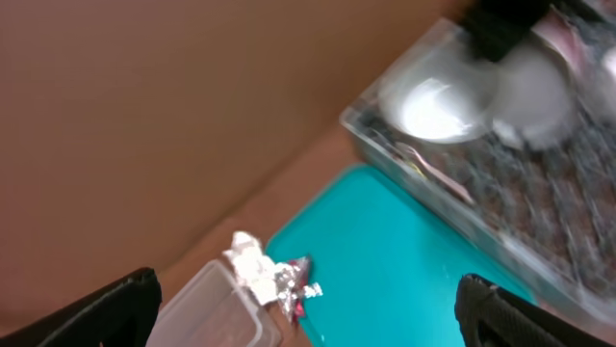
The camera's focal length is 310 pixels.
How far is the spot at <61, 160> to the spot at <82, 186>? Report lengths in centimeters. 6.5 cm.
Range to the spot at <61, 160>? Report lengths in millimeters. 526 mm.
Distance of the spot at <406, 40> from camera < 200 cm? Yes.
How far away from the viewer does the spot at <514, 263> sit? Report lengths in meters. 0.427 m.
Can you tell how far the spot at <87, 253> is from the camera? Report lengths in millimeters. 669 mm.
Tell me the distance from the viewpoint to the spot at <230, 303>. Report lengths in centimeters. 64.8 cm.
